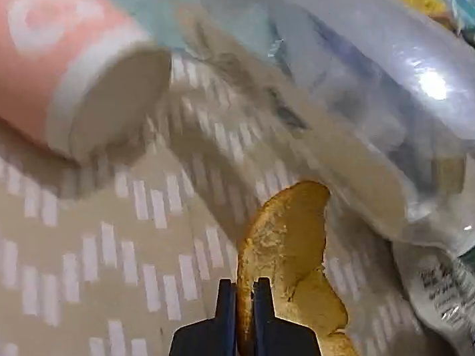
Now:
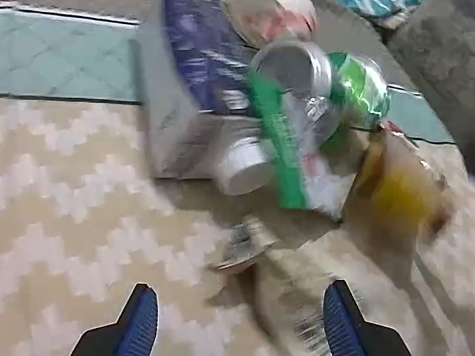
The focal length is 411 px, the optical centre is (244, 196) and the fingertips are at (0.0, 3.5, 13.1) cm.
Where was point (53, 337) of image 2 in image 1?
[214, 257]
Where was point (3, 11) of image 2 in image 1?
out of view
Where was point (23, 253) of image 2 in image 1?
[188, 178]
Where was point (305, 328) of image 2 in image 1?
[427, 276]
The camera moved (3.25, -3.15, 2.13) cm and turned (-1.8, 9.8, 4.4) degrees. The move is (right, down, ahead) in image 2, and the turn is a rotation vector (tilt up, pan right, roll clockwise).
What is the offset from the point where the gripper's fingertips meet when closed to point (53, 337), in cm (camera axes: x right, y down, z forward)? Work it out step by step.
Same point in image 1: (214, 257)
Lens distortion: too large to triangulate
Depth by eye ≈ 13.0 cm
Right of the camera ≈ -6.9 cm
Down from the camera ≈ 5.1 cm
Offset = (right, down, depth) − fingertips = (-6.9, 5.1, 13.0) − (0.0, 3.5, 13.1) = (-6.9, 1.6, -0.1) cm
Between the fingers? no
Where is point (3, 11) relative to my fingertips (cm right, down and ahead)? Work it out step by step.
Same point in image 1: out of view, so can't triangulate
Depth by eye ≈ 20.5 cm
Right of the camera ≈ -15.0 cm
Down from the camera ≈ -11.5 cm
Offset = (right, down, depth) − fingertips = (-15.0, -11.5, 20.5) − (0.0, 3.5, 13.1) = (-15.0, -15.0, 7.4) cm
Between the fingers? no
